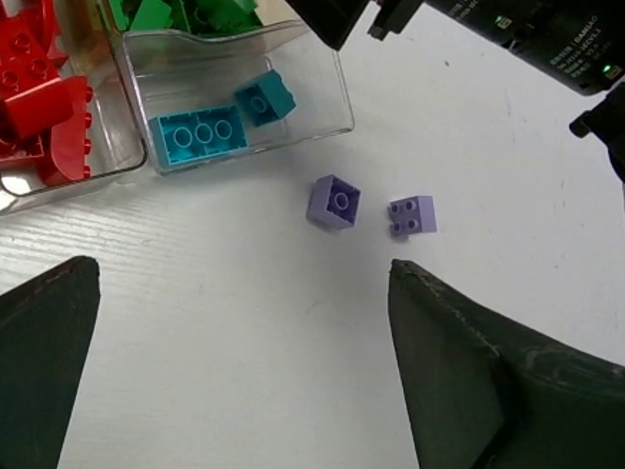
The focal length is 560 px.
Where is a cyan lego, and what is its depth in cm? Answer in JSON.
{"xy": [190, 137], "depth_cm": 36.4}
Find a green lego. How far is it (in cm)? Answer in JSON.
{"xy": [152, 16], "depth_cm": 35.0}
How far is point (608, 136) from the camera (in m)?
0.264
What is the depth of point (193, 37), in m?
0.344
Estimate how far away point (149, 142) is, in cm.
30.4
